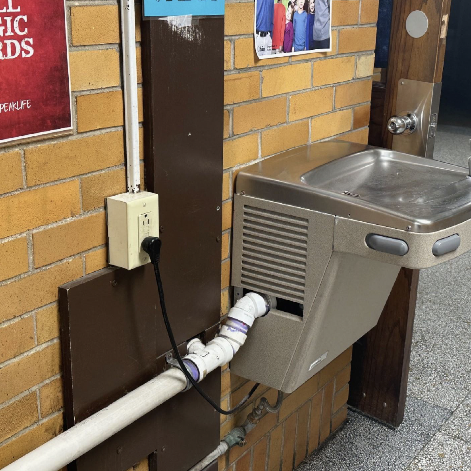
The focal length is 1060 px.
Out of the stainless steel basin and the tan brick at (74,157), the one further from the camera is the stainless steel basin.
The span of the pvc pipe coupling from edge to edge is 0.06 metres.
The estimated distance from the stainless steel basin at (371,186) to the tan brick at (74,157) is 0.76 metres.
